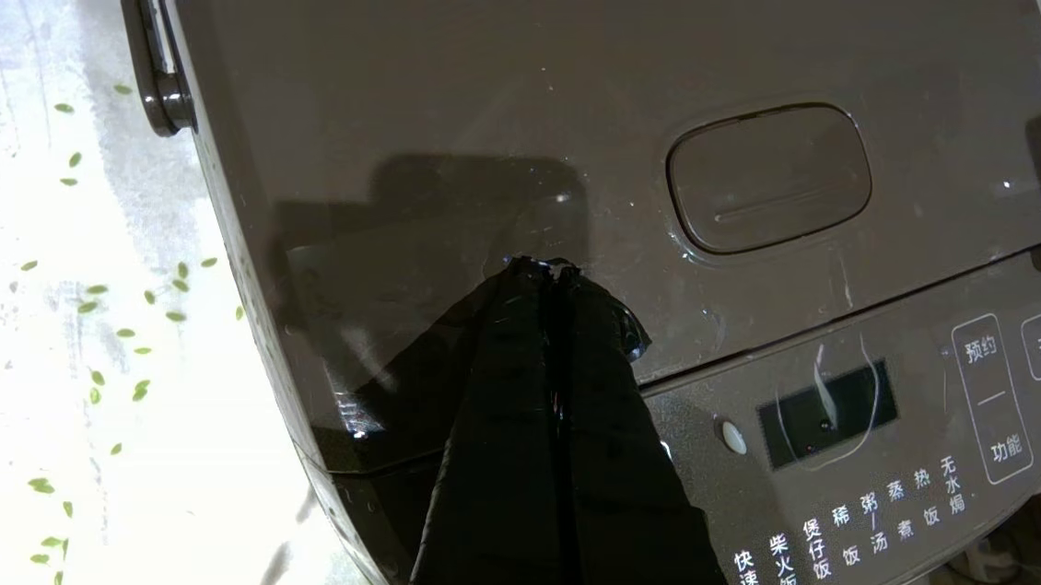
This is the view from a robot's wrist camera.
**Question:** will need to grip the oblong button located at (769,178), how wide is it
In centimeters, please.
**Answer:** About 3.1 centimeters across.

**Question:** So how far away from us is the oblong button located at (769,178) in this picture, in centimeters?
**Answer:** 14.0 centimeters, roughly.

